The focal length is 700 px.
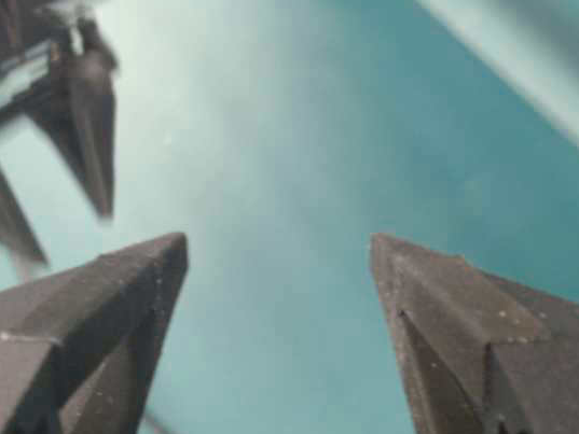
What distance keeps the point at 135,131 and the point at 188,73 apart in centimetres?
8.2

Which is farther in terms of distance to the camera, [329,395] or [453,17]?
[453,17]

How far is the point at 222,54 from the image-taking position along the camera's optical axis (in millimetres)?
637

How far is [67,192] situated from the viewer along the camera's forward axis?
1.725 ft

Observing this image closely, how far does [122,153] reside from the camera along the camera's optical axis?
0.554 metres

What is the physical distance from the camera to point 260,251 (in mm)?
506

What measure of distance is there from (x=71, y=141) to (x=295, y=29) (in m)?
0.334

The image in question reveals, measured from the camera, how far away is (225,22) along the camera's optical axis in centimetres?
66.6

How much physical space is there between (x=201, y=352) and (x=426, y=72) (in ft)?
1.132

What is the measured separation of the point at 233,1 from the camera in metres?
0.686

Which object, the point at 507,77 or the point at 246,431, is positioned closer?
the point at 246,431

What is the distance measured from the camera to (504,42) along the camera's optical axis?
678 mm

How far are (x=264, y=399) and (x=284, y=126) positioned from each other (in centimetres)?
24.3

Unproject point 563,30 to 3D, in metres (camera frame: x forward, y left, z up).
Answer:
(0.648, -0.251, 0.171)

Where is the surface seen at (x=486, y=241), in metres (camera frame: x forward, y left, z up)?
(0.530, -0.149, -0.019)

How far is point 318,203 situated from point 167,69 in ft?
0.632

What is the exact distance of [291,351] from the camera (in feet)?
1.502

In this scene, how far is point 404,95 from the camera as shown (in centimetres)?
62.4

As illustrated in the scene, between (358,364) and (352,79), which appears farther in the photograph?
(352,79)

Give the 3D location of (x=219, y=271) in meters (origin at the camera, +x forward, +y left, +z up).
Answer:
(0.492, 0.049, -0.039)

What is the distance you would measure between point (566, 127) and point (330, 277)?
273 millimetres
